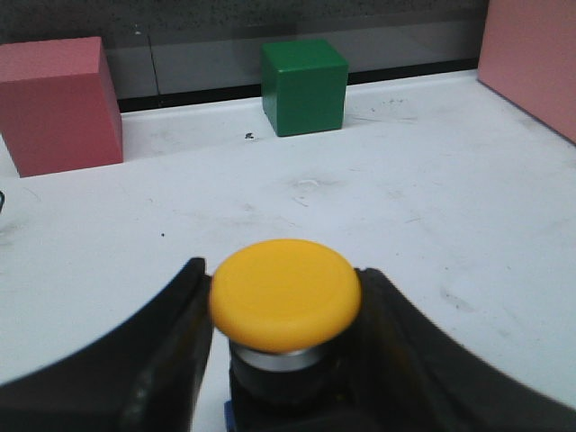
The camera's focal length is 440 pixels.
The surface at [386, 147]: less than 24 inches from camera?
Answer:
Yes.
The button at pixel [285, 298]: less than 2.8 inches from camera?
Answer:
No.
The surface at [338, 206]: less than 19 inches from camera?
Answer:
Yes.
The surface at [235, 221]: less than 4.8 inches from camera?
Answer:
No.
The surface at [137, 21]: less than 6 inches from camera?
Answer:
No.
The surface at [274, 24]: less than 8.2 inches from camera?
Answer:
No.
